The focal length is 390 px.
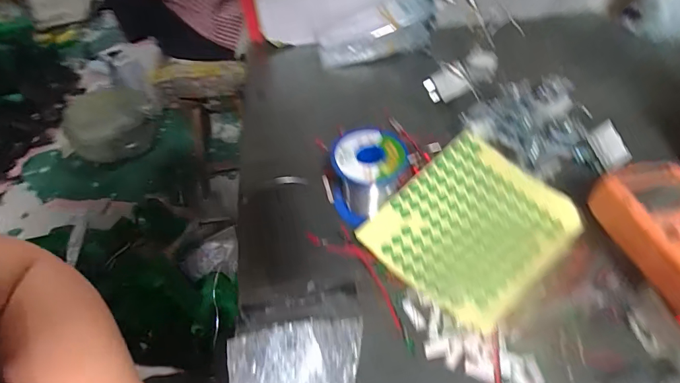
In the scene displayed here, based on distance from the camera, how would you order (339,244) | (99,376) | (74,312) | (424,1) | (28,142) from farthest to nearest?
1. (28,142)
2. (424,1)
3. (339,244)
4. (74,312)
5. (99,376)

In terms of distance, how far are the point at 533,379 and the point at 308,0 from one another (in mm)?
584

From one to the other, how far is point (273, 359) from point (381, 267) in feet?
0.36

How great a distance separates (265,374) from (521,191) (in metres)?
0.26

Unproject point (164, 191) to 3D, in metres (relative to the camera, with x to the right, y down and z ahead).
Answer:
(-0.731, -0.001, 1.622)

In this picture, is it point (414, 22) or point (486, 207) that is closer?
point (486, 207)

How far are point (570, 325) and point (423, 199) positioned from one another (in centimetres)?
14.7

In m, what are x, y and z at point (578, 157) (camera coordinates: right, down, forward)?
(0.242, -0.035, 0.395)

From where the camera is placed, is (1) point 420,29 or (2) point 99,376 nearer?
(2) point 99,376

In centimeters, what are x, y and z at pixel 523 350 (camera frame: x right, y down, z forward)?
(13.0, 11.3, 27.6)

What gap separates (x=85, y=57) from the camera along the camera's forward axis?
89.10 inches

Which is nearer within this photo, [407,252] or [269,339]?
[269,339]

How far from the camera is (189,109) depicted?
1.26m

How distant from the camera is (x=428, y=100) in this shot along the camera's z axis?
0.49 metres

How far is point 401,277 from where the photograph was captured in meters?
0.32

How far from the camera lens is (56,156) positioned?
1.73m

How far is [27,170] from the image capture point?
65.41 inches

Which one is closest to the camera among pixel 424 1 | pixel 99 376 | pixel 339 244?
pixel 99 376

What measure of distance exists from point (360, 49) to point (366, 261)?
0.32 m

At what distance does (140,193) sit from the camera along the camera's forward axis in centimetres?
165.5

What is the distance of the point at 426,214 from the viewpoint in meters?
0.35

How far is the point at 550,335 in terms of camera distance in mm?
282

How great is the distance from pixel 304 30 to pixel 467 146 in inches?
19.89
